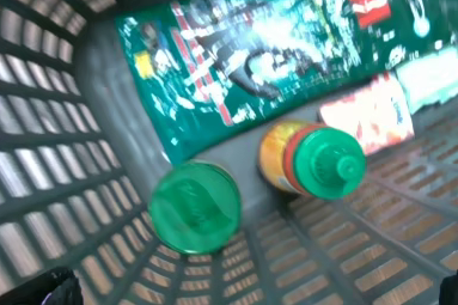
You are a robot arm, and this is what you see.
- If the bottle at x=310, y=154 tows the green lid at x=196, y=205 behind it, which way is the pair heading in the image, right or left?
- Right.
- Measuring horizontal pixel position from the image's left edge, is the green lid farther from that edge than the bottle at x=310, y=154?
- No.
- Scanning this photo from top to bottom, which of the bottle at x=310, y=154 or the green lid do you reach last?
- The green lid.
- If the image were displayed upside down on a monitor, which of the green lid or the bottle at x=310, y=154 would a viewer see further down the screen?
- The bottle.
